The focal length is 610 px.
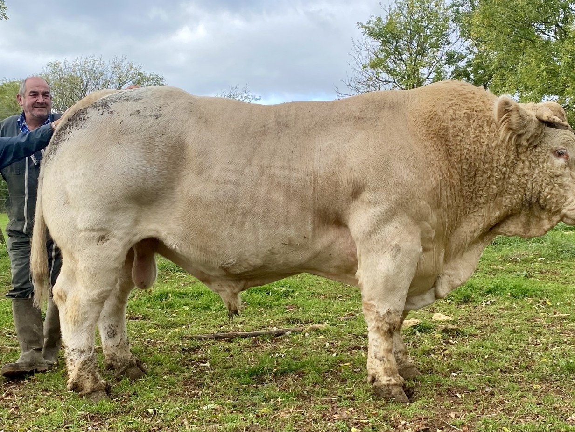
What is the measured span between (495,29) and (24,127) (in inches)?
899

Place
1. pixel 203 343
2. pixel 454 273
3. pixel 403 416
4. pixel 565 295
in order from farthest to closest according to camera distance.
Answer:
1. pixel 565 295
2. pixel 203 343
3. pixel 454 273
4. pixel 403 416

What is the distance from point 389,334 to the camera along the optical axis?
4419 millimetres

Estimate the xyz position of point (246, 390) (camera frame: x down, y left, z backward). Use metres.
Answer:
(1.32, 0.31, -4.67)

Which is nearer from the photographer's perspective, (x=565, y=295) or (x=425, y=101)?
(x=425, y=101)

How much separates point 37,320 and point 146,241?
1.32 metres

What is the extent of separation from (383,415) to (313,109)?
229 centimetres

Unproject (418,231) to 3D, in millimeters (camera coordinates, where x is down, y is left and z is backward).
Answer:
(109, -944, -4356)

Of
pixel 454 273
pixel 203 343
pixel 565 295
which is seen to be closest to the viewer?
pixel 454 273

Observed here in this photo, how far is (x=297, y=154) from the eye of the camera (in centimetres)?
447

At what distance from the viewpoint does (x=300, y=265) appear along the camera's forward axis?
15.1 feet

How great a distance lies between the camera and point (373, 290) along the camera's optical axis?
171 inches

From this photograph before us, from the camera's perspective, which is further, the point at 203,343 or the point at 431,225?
the point at 203,343

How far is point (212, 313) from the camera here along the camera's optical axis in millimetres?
7306

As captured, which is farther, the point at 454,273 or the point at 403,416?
the point at 454,273

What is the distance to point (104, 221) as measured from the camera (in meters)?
4.41

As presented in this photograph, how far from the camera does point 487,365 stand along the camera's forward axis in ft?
16.8

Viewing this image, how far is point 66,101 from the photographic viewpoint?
39.4 m

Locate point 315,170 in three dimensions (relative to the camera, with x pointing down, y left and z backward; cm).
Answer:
(-33, -20, -441)

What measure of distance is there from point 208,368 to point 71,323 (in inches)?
49.8

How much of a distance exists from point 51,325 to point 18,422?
1391mm

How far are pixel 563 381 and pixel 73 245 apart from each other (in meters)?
3.84

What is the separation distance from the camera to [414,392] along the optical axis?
4483 millimetres
